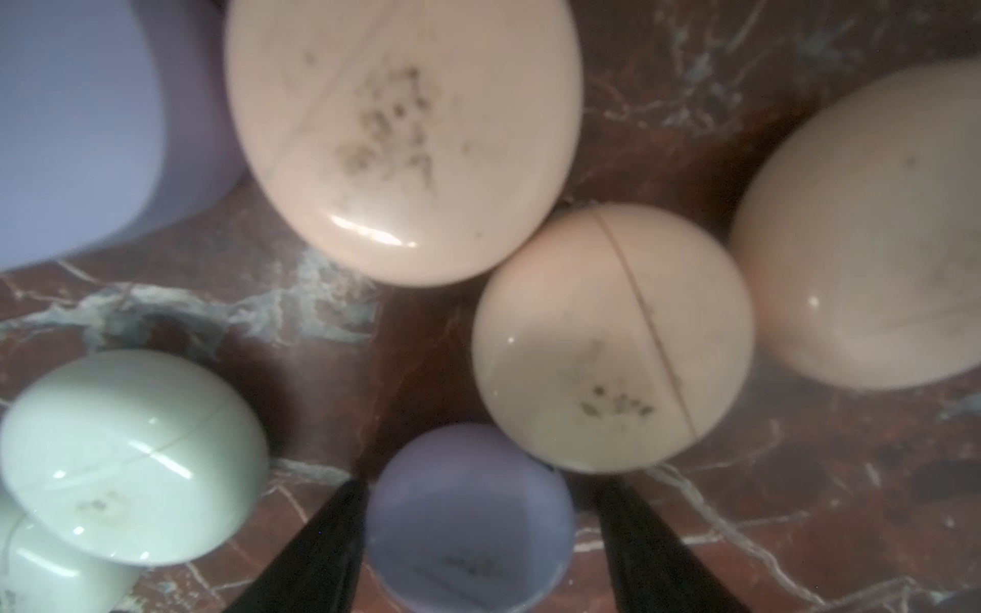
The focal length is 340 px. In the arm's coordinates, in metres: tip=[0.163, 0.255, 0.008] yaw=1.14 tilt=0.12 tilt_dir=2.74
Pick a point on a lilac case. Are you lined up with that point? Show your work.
Lilac case: pixel (470, 526)
Spot straight below the gripper: (484, 498)
Gap right in the picture ≈ -0.002 m
Gap up in the picture ≈ 0.012 m (measured in the arm's xy plane; from this camera angle, the point appears below the landing spot)
Picture right, in the arm's axes = (cos(yaw), sin(yaw)) = (cos(1.14), sin(1.14)) = (0.418, 0.909)
Picture up, in the arm's axes = (-sin(yaw), cos(yaw)) = (-0.909, 0.418)
Move = gap right × picture right + gap up × picture up = -0.002 × (0.418, 0.909) + 0.012 × (-0.909, 0.418) = (-0.012, 0.003) m
New position = tip + move = (0.163, 0.255) + (-0.012, 0.003) = (0.151, 0.258) m
Length of the move = √((-0.012)² + 0.003²) = 0.012 m
Lined up (within 0.02 m)? 0.012 < 0.02, so yes
